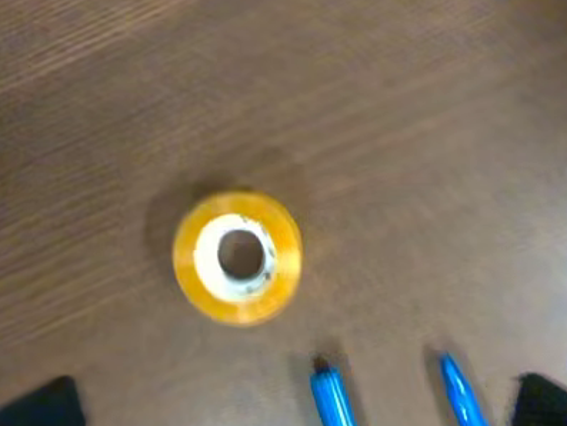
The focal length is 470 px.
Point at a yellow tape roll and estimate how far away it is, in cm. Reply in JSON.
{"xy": [240, 302], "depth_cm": 19.7}
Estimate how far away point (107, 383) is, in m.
0.23
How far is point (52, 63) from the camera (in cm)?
20.9
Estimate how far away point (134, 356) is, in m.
0.23
